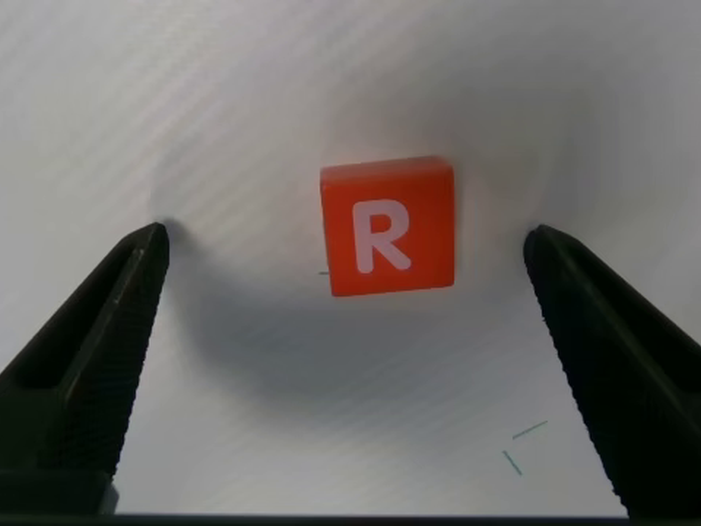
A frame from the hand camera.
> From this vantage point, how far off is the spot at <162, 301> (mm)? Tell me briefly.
About 123 mm.
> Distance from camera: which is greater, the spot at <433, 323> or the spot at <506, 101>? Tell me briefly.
The spot at <433, 323>, it's more distant.
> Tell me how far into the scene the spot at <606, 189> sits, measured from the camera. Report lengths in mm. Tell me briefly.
The depth is 115 mm.
